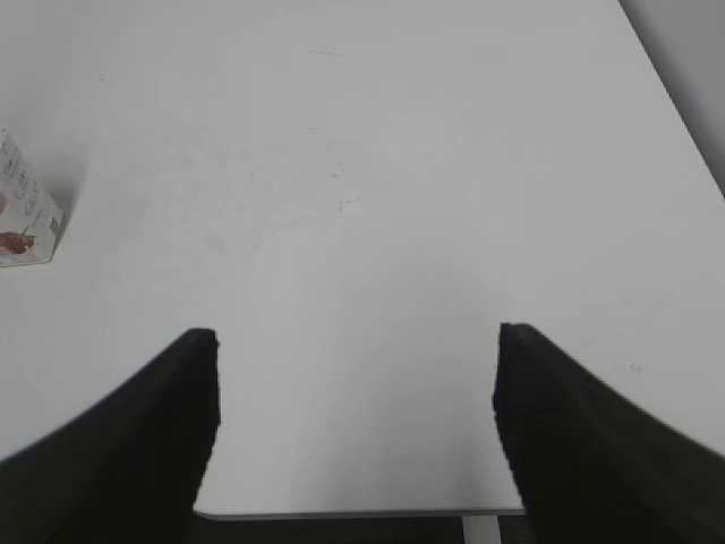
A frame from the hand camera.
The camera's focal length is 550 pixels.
Prompt: Operator question: is the bottle at pixel (x=25, y=217) to the gripper's left in this view? (yes/no)
Response: Yes

Prompt: How far forward must the end effector still travel before its fingertips come level with the bottle at pixel (x=25, y=217)?
Response: Approximately 26.5 cm

